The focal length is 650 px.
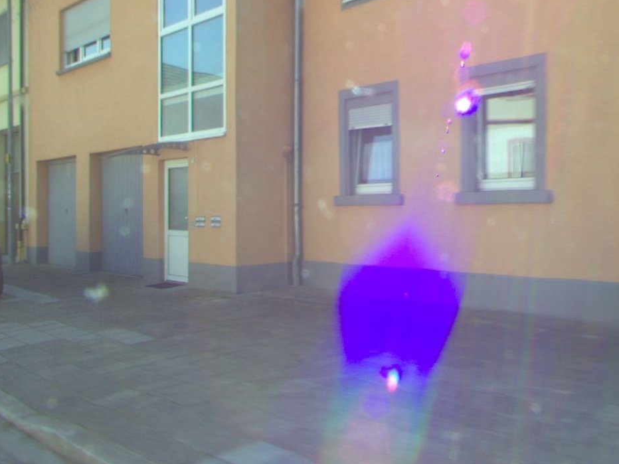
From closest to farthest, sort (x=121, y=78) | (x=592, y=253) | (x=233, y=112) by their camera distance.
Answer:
(x=592, y=253) → (x=233, y=112) → (x=121, y=78)

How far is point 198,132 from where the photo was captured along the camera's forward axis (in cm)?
1089

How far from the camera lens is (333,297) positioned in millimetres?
9291

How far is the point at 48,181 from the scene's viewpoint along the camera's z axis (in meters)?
16.7

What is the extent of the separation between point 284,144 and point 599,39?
5.33m

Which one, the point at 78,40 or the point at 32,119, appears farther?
the point at 32,119

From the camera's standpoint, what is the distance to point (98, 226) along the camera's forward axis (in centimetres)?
1429

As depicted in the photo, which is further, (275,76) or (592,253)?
(275,76)

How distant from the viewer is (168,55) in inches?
469

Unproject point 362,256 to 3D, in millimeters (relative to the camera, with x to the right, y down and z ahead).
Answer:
(781, 343, 9534)

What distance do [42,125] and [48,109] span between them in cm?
48

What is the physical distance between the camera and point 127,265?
44.1ft

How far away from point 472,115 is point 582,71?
1.61 metres

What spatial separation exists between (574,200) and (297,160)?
4.83 metres

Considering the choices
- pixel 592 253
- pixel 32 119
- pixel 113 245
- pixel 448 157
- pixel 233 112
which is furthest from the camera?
pixel 32 119

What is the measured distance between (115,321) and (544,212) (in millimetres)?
5261

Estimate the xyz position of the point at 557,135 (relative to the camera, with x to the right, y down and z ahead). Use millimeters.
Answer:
(2768, -1042, 6938)

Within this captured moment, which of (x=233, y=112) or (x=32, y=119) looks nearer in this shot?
(x=233, y=112)

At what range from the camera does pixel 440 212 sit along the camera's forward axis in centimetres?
834

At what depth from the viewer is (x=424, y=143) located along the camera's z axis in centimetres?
851

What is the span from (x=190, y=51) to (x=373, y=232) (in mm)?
4313

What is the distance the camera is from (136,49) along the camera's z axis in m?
12.5

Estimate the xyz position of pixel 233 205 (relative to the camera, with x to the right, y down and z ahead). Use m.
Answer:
(-1.10, -0.39, 10.12)
